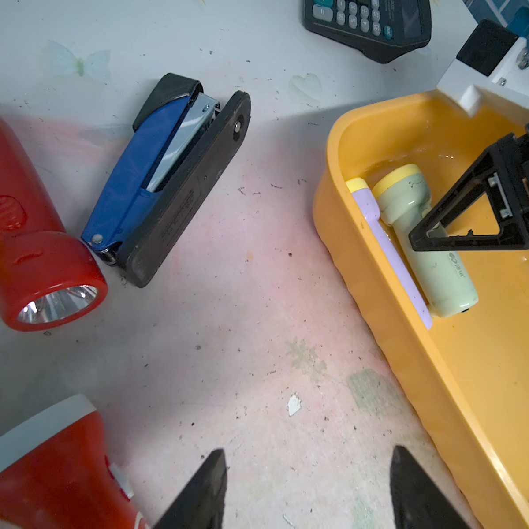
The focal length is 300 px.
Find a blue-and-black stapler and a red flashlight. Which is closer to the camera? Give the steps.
Blue-and-black stapler: pixel (187, 140), depth ≈ 20.8 cm
Red flashlight: pixel (46, 281), depth ≈ 14.2 cm
Compare the depths: 14.2 < 20.8
Answer: red flashlight
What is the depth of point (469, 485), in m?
0.201
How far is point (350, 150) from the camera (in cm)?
22.8
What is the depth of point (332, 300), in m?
0.239
